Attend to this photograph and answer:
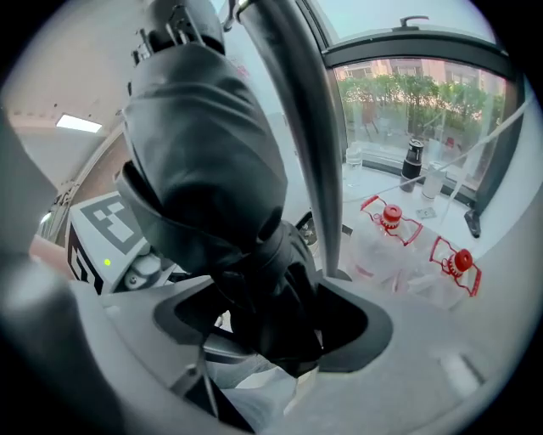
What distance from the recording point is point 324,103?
0.082 metres

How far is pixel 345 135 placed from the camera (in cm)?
66.1

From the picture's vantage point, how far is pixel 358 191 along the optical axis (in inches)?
22.14

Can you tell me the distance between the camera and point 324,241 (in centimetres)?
23.8

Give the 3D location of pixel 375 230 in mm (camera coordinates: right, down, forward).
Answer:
(368, 55, 371)

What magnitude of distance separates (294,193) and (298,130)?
0.742 metres

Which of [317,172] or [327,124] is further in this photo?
[317,172]

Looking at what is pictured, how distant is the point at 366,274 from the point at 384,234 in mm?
245

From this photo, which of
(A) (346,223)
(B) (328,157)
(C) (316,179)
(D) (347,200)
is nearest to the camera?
(B) (328,157)

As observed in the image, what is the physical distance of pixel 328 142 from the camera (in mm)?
107

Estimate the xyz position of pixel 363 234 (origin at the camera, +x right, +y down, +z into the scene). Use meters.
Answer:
(0.353, 0.075, 0.417)

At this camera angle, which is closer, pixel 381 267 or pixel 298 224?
pixel 381 267

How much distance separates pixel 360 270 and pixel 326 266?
32.7 centimetres

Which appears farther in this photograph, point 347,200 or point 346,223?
point 346,223

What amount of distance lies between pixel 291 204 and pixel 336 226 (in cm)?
66.2

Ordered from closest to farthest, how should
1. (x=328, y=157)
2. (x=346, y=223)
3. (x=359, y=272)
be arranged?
(x=328, y=157) < (x=359, y=272) < (x=346, y=223)

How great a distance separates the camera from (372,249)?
392mm

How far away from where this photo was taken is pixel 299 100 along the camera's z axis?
85 millimetres

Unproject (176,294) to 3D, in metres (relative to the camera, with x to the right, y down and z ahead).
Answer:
(-0.058, 0.049, 0.062)

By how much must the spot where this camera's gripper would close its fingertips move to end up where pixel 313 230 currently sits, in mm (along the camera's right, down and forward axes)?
(282, 46, 672)

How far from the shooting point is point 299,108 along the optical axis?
3.55 inches

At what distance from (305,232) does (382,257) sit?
460mm

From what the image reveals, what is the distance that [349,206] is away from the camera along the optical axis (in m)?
0.639

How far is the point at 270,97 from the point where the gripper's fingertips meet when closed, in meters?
0.685

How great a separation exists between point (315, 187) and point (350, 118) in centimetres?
78.9

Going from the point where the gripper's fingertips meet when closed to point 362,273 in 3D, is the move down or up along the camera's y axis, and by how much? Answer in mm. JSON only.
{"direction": "down", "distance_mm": 214}
